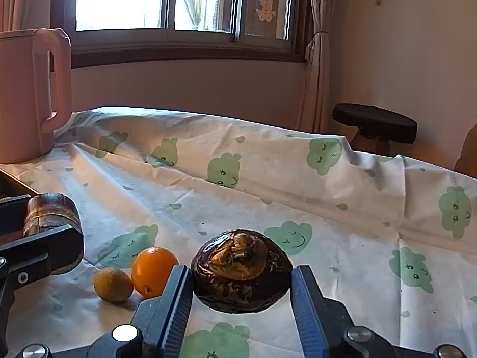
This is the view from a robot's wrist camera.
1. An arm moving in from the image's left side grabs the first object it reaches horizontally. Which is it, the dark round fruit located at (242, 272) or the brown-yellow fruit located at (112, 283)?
the brown-yellow fruit
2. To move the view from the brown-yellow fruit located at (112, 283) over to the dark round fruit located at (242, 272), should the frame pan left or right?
right
